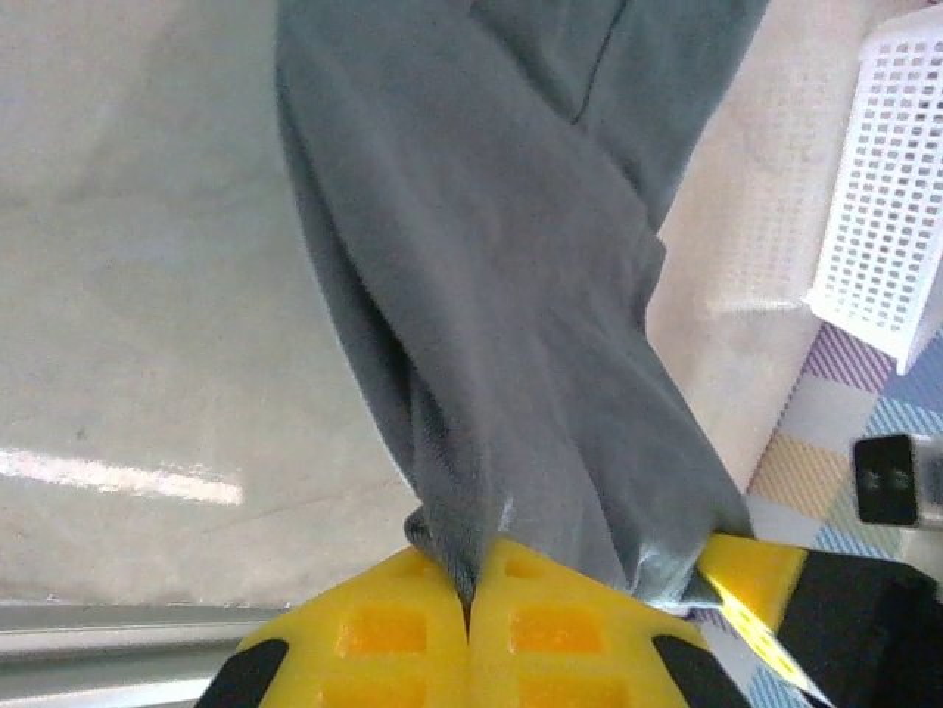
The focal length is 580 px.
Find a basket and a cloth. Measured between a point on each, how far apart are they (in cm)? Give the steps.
Basket: pixel (878, 279), depth ≈ 55.3 cm
Cloth: pixel (489, 154), depth ≈ 22.9 cm
Offset in the image plane ≈ 39.1 cm
Depth offset = 55.3 − 22.9 = 32.4 cm
Straight-line distance = √(offset in the image plane² + depth offset²) = √(39.1² + 32.4²) = 50.8 cm
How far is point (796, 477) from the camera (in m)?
0.738
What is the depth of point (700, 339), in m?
0.444
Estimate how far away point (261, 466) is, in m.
0.213
